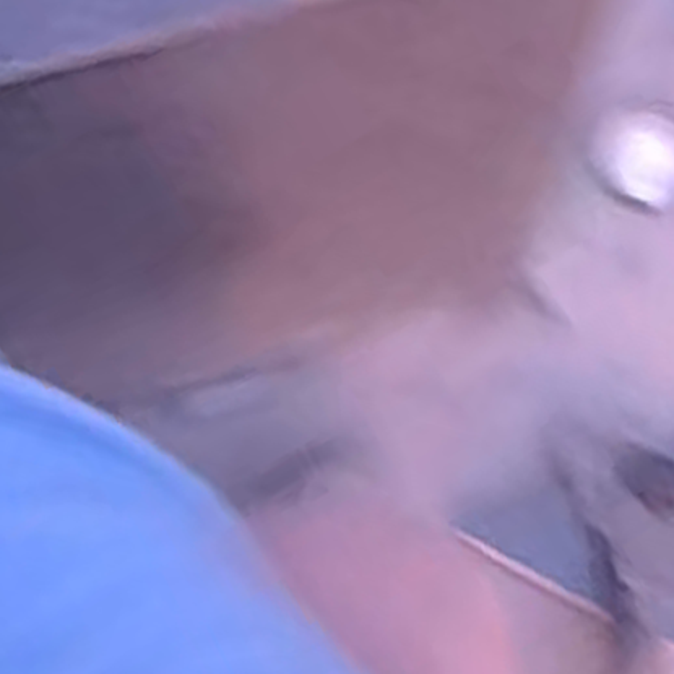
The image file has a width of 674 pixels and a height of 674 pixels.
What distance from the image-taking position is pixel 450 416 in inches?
35.47

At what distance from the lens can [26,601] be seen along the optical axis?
11.26 inches

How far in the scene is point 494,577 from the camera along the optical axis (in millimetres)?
858

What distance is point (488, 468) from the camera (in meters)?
0.885

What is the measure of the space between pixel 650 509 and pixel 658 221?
20.1cm

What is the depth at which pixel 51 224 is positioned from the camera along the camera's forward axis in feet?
1.980

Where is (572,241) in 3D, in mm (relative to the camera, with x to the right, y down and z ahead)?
(166, -68, 902)

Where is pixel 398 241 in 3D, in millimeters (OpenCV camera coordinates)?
(37, -57, 767)

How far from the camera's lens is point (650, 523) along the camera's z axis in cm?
85.1

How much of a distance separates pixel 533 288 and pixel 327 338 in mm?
154

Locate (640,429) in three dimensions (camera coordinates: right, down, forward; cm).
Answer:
(20.5, 6.2, 87.5)

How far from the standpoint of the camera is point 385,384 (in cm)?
90.0

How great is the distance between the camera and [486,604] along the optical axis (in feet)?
2.796

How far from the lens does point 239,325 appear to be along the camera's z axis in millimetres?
801
